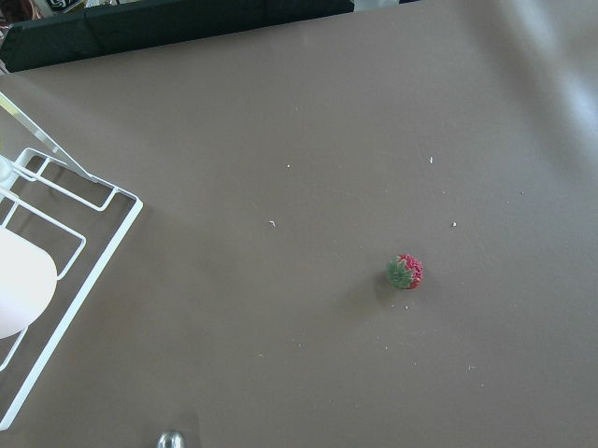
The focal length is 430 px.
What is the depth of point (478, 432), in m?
0.367
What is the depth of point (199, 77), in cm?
47.5
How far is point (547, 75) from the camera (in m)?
0.484
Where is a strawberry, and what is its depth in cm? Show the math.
Location: (405, 270)
Edge pixels: (387, 271), (422, 271)
Size in the image = 422 - 387 = 35 px
Physical size ≈ 3.1 cm
Distance from the camera = focal length · physical size / size in the image = 430 · 3.1 / 35 = 38.1 cm
